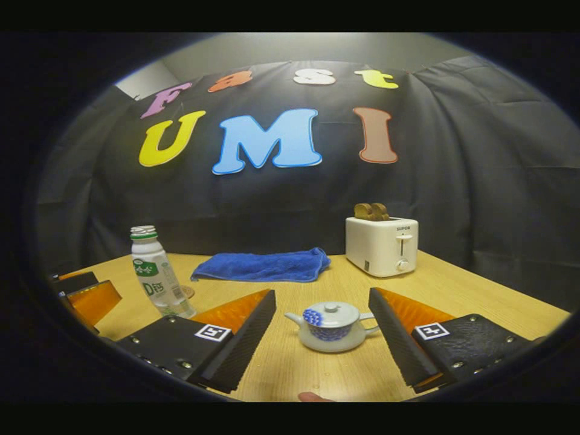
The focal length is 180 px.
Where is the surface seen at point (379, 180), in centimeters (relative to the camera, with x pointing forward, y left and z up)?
(58.8, -31.6, 15.8)

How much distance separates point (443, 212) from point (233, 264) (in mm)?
762

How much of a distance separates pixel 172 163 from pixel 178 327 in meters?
0.788

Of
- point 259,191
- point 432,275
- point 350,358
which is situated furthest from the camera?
point 259,191

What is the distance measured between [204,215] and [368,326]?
2.156 feet

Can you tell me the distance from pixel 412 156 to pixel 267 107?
60.5cm

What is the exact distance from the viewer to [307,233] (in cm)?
62.9

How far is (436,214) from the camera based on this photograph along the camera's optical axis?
52.6cm

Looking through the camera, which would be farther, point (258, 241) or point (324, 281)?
point (258, 241)

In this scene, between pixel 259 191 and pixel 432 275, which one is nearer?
pixel 432 275

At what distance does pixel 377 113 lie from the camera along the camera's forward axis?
0.546 m

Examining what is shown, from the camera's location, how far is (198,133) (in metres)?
0.585

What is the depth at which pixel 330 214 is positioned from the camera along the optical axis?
0.614 m

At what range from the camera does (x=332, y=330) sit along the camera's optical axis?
163mm

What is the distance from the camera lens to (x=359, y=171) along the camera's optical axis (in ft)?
1.926

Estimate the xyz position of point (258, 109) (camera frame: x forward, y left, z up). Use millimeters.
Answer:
(567, 134, 477)

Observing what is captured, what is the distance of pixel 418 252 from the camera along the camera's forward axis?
545 mm

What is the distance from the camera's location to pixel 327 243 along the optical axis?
2.070ft

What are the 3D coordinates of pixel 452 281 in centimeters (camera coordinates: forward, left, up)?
(27.4, -39.2, -16.9)

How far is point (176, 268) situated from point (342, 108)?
904mm

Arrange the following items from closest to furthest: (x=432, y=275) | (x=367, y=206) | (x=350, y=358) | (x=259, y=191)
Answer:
(x=350, y=358), (x=432, y=275), (x=367, y=206), (x=259, y=191)

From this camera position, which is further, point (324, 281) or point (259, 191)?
point (259, 191)

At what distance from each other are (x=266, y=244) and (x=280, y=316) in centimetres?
38.9
